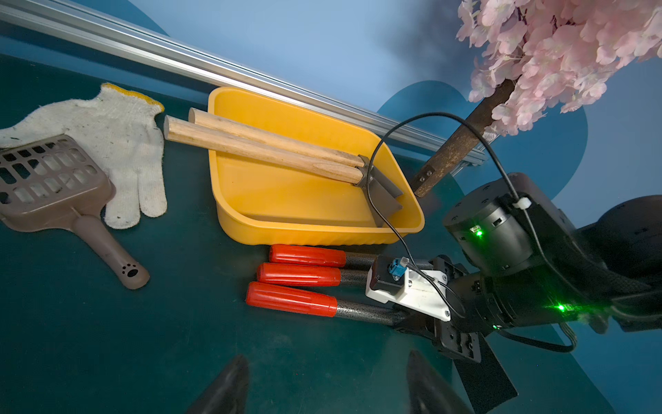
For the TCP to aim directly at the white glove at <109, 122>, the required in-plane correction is 0.275 meters to the left and 0.065 meters up.
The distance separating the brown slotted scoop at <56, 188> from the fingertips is 0.296 meters.
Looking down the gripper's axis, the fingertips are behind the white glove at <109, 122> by 0.254 meters.
